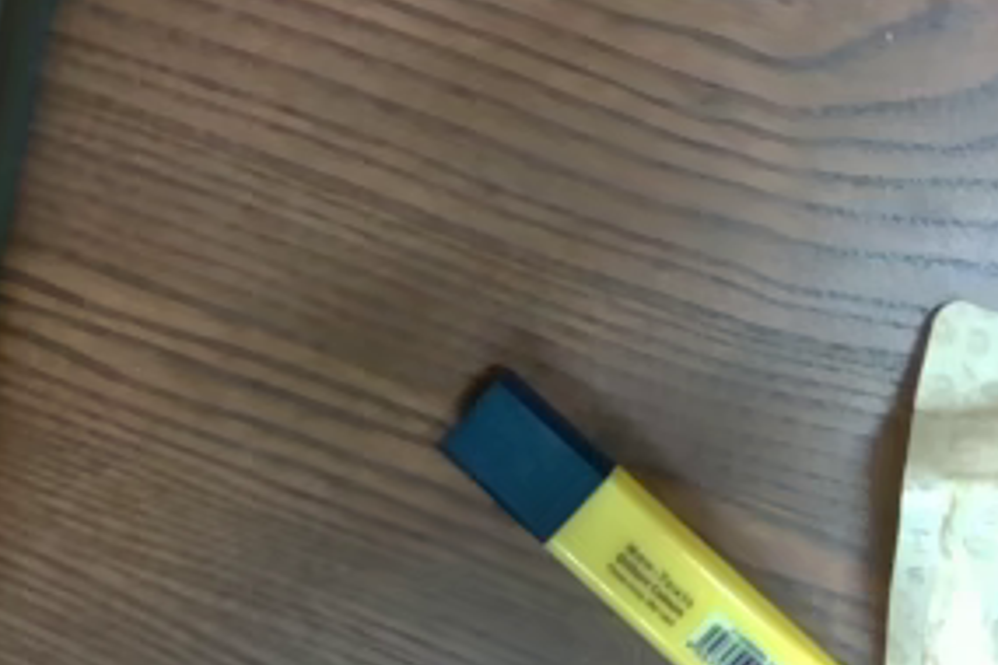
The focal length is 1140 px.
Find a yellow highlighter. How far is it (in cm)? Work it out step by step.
Pixel: (537, 467)
Opposite edges: (623, 614), (693, 536)
Apparent size = √((693 − 623)² + (614 − 536)²) = 105 px
Physical size ≈ 2.4 cm
Depth = focal length × physical size ÷ apparent size = 1140 × 2.4 ÷ 105 = 26.1 cm
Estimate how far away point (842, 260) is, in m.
0.26
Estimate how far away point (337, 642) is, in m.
0.28
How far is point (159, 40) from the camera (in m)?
0.26
